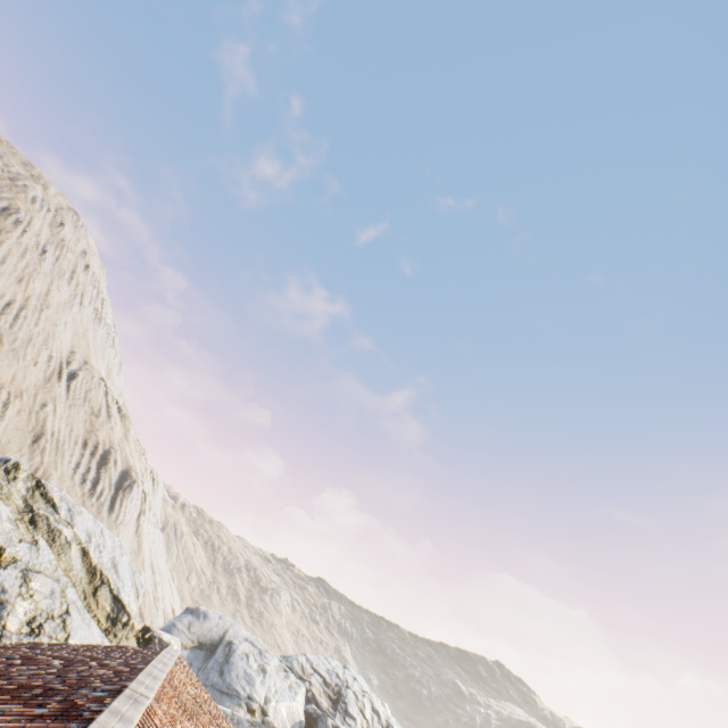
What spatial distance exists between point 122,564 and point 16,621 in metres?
7.33

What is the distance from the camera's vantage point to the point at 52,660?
27.4 feet

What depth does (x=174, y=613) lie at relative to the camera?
1663 inches

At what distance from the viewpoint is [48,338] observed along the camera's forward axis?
44.2 meters

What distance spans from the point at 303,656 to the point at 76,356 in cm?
4681

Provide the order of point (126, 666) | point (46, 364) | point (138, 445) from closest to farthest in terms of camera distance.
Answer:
point (126, 666)
point (46, 364)
point (138, 445)

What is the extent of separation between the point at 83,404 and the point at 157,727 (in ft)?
164

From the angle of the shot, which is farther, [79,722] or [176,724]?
[176,724]

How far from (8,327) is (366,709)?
160ft

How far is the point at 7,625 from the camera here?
11.0m

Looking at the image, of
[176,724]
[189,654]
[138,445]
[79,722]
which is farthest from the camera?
[138,445]

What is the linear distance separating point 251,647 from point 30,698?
22710 millimetres

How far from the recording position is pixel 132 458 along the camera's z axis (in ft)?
159

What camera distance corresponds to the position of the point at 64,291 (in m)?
53.0

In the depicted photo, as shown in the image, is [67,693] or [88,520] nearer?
[67,693]

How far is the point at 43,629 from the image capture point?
38.8 feet

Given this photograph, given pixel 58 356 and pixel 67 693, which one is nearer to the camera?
pixel 67 693

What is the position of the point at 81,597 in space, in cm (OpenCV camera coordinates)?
(-1182, 978, 1523)

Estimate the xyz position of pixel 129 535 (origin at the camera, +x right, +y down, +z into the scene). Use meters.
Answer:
(-24.91, 18.15, 38.59)

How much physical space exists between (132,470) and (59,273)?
32079 mm

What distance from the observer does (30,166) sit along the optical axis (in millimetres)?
60938

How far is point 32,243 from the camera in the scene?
48.3 metres

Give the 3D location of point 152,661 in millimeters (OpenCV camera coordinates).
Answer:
(-5036, 7099, 8688)
